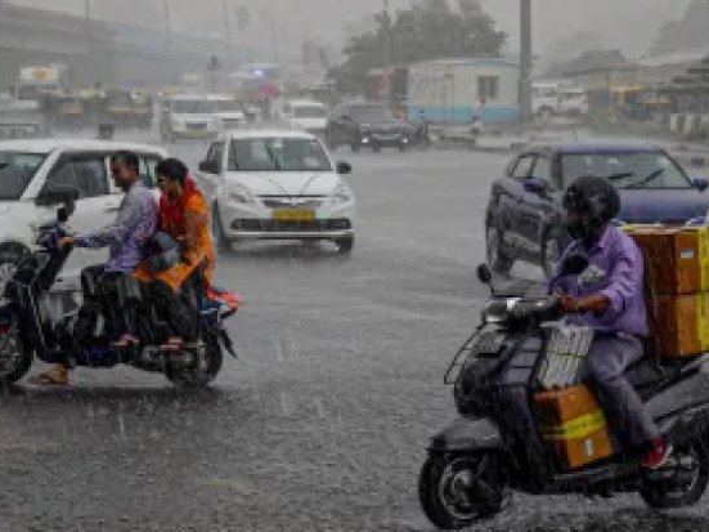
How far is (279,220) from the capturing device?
800 inches

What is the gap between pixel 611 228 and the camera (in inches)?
276

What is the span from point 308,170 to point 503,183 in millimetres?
4103

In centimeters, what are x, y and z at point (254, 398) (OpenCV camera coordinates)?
(-65, 86, 1033)

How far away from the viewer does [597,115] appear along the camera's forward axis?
2913 inches

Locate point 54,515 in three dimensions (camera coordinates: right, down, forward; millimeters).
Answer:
(-1364, 1136, 7198)

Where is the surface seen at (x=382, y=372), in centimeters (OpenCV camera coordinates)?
(20, 76, 1134)

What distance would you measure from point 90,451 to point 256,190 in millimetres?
11969

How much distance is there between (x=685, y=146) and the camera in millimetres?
48603

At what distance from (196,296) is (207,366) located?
0.51 meters

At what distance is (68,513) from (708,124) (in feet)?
155

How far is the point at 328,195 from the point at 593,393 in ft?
45.1

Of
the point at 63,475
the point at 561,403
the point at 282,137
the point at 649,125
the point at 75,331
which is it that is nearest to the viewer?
the point at 561,403

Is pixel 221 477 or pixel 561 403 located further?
pixel 221 477

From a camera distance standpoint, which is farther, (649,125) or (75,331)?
(649,125)

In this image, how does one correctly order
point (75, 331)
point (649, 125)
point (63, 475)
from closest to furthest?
point (63, 475)
point (75, 331)
point (649, 125)

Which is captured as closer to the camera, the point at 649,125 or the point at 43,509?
the point at 43,509

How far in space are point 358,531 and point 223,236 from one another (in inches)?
546

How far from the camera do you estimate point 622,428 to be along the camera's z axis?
22.6 feet

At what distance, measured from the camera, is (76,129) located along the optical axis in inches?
2864

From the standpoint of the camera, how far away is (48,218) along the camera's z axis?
45.8 feet

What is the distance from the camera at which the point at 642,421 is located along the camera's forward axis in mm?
6829

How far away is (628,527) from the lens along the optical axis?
712 cm
